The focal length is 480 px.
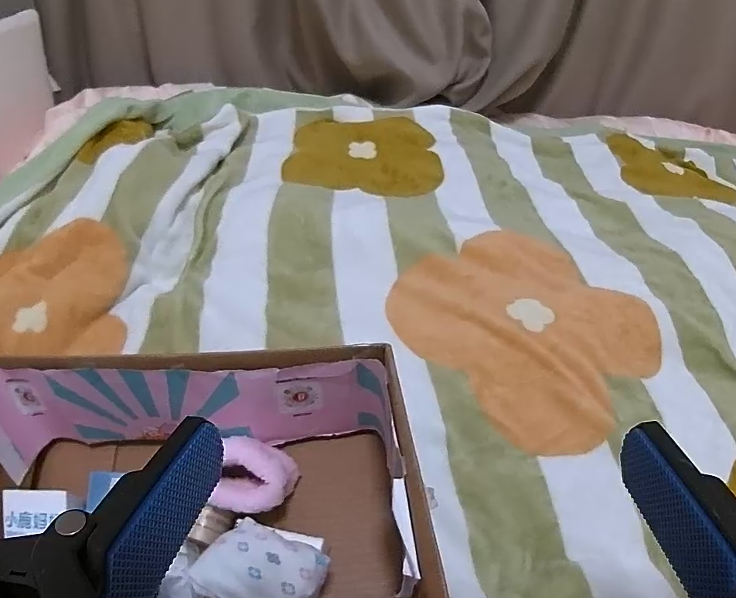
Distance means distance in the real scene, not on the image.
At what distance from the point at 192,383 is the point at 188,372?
10mm

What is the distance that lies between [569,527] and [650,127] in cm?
94.0

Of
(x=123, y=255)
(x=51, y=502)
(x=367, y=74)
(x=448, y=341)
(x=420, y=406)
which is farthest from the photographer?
(x=367, y=74)

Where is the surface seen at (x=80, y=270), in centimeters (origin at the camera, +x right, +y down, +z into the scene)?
(-32.9, -2.9, 47.1)

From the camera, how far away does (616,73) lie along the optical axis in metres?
0.938

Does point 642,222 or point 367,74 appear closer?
point 642,222

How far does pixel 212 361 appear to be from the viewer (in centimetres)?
28.4

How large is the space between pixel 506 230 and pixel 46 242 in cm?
55.6

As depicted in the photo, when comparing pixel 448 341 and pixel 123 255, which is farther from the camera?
pixel 123 255

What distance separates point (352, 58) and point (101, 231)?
618mm

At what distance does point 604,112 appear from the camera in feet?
3.298

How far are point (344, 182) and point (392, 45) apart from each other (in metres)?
0.382

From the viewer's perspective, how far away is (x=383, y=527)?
0.980 ft

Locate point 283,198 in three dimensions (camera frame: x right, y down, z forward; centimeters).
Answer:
(-10.8, -12.6, 58.4)

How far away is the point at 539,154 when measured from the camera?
770mm

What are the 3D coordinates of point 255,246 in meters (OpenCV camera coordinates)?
(-0.129, -0.059, 0.532)

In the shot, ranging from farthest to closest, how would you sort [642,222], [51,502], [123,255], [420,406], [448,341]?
[642,222], [123,255], [448,341], [420,406], [51,502]

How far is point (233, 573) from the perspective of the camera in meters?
0.221

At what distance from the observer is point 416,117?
0.811m

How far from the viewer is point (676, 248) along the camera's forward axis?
0.501 metres

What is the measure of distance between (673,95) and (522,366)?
98.2 cm

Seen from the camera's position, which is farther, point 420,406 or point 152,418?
point 420,406

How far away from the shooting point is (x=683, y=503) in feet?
0.229
